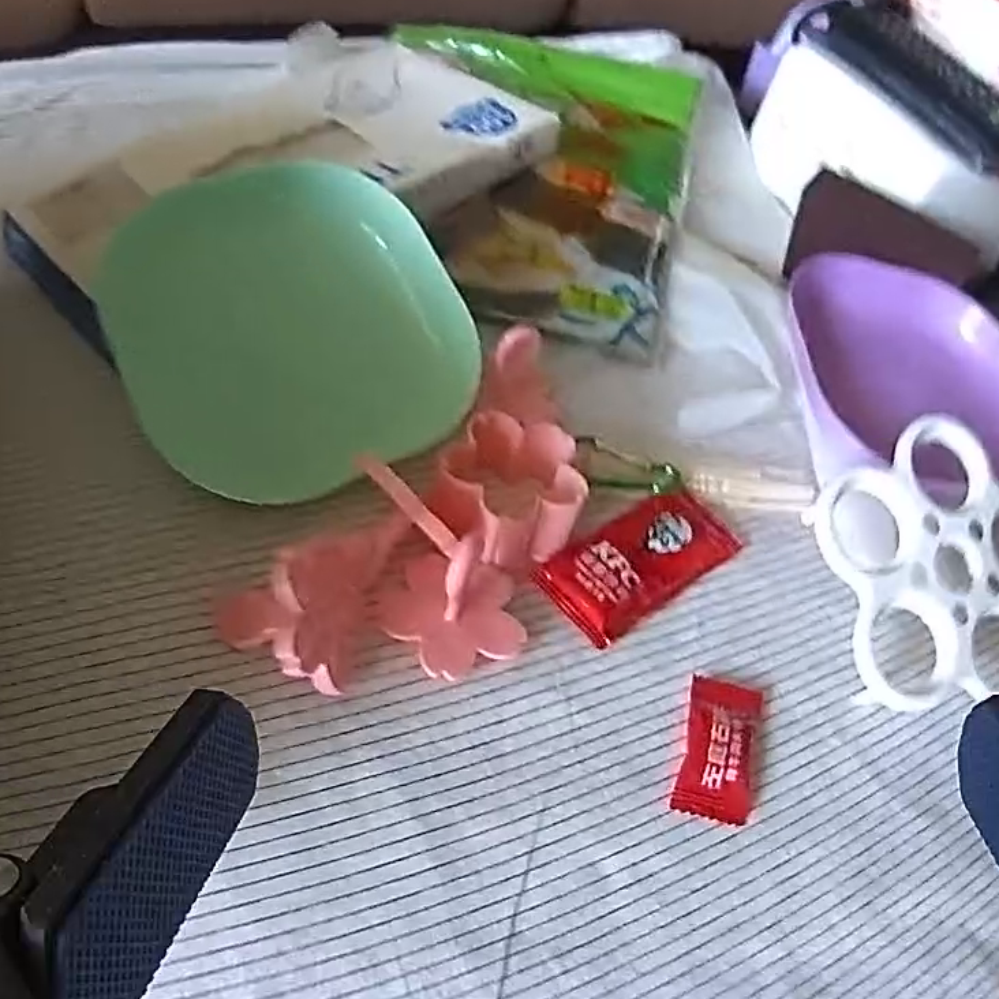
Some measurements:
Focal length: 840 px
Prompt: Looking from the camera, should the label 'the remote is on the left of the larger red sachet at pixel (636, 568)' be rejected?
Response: yes

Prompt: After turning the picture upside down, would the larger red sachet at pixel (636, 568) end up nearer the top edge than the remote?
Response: yes

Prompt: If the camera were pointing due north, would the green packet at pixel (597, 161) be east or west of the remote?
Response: west

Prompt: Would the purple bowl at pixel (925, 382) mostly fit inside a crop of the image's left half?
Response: no

